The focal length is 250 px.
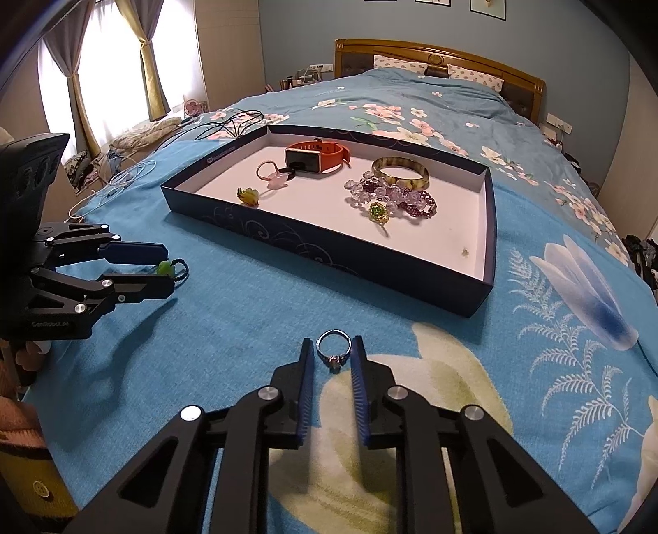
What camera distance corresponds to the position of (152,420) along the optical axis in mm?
101

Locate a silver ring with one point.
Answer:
[334, 351]

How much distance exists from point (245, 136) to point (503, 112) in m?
1.70

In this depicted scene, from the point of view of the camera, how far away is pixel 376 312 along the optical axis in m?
0.14

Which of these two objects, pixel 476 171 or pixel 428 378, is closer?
pixel 428 378

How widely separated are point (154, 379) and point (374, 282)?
0.15 metres

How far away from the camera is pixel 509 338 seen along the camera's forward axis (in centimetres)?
12.7

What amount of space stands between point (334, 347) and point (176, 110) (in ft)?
9.56

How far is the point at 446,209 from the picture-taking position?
20.8cm

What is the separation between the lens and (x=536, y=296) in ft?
0.47

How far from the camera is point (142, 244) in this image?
15.8 cm

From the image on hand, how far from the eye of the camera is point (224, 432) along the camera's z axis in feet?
0.20

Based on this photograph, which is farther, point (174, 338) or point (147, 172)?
point (147, 172)

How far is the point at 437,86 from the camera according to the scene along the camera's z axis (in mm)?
1209

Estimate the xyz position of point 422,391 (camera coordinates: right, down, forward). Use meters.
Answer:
(0.046, 0.054, 0.113)

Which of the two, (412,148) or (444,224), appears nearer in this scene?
(444,224)

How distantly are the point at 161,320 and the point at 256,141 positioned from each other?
0.27 metres

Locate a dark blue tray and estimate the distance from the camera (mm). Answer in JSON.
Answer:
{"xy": [329, 247], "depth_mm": 152}

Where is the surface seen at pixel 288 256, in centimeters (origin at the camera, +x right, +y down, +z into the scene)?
(-3.0, -2.0, 17.5)
